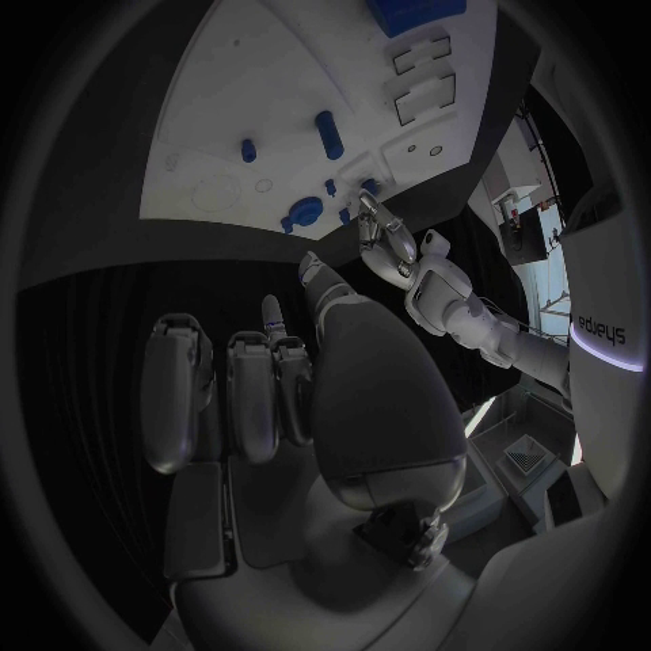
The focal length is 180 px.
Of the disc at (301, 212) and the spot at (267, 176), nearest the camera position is the spot at (267, 176).
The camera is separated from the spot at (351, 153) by 19.7 centimeters.
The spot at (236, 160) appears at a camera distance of 13.6 centimeters.
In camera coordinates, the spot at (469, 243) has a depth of 106.2 centimeters.
